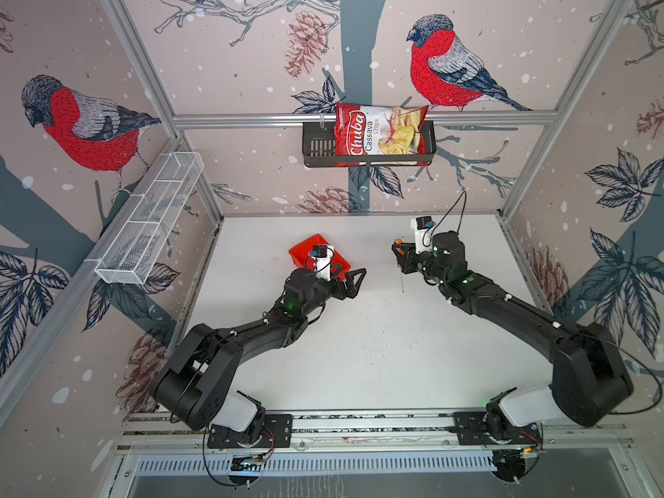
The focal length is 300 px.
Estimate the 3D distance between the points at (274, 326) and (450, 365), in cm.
52.5
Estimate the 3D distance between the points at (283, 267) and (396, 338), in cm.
45.6
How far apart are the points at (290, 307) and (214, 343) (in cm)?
21.9
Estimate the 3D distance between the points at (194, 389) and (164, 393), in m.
0.048
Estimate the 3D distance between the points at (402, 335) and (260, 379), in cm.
43.0
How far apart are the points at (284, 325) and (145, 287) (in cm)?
49.1
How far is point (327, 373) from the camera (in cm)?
84.8
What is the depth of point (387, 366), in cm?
85.5
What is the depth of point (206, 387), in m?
0.438
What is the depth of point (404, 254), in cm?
75.2
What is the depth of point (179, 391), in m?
0.439
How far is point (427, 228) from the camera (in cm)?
72.9
